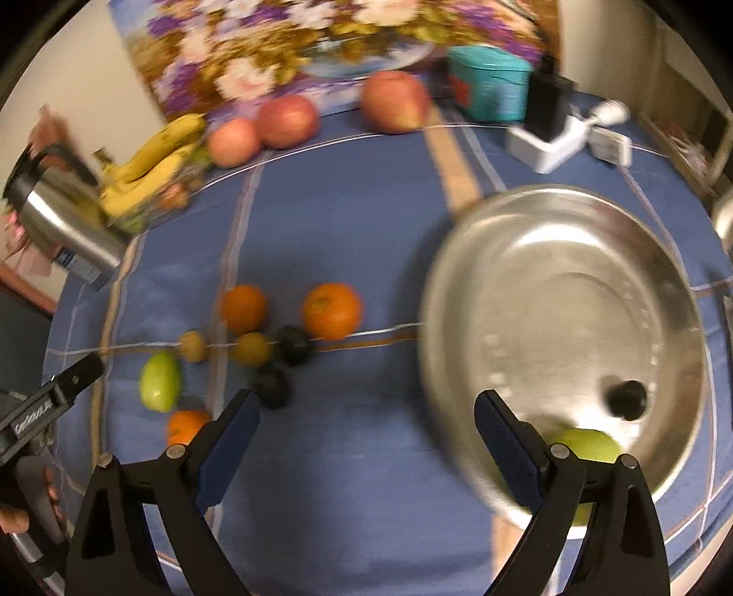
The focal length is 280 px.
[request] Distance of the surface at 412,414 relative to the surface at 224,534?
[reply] 17.3 cm
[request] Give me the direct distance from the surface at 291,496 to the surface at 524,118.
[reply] 35.9 cm
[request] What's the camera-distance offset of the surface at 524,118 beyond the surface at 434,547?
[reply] 6.0 cm
